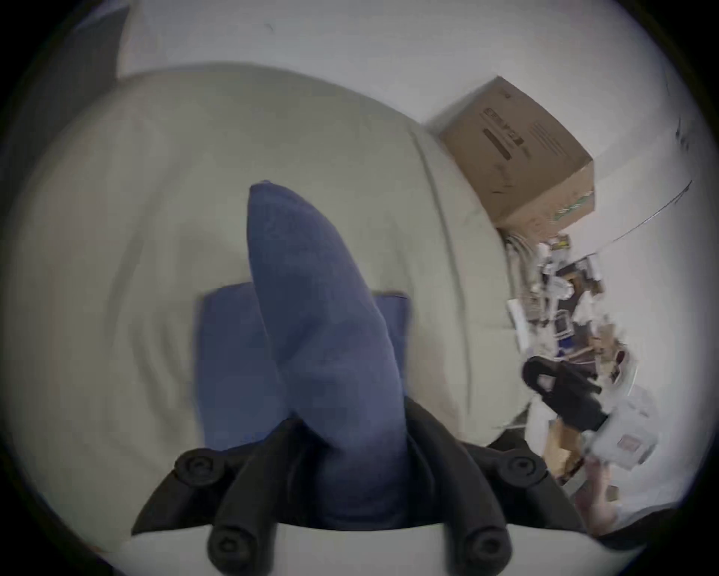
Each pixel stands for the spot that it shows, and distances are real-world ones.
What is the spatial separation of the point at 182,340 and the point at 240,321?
54 millimetres

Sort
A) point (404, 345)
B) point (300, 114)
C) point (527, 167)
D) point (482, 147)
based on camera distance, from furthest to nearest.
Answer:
point (482, 147) → point (527, 167) → point (300, 114) → point (404, 345)

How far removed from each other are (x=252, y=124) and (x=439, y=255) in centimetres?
39.8

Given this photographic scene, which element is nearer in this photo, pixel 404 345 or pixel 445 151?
pixel 404 345

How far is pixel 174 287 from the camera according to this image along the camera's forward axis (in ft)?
0.458

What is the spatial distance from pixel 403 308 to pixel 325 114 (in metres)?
0.450

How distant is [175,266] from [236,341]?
91 millimetres

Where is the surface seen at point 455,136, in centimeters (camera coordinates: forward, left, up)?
(78.4, -45.9, 73.0)

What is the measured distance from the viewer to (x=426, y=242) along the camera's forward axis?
35.2 cm

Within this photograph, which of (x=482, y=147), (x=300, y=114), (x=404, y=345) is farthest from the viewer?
(x=482, y=147)

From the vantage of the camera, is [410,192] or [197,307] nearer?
[197,307]

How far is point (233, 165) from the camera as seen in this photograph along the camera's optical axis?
0.210m

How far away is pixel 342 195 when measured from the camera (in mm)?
287

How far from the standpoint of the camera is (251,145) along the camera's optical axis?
237mm

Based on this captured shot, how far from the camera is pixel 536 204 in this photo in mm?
552

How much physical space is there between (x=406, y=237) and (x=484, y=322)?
0.239m

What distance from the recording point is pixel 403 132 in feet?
1.840

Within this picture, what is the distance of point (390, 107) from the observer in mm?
671

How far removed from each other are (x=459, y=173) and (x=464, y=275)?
561 millimetres

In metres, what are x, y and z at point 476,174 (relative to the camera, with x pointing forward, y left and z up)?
(0.717, -0.487, 0.476)

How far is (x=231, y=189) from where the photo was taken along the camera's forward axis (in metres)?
0.200

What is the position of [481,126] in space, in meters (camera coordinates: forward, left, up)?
(0.661, -0.539, 0.719)
